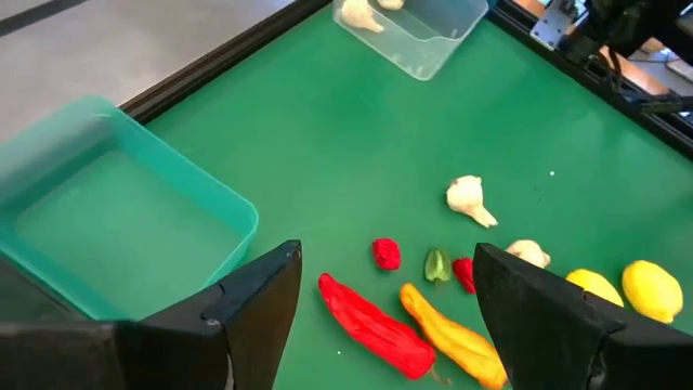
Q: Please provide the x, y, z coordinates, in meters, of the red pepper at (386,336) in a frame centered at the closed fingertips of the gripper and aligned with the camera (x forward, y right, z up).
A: [0.193, 0.021, -0.100]
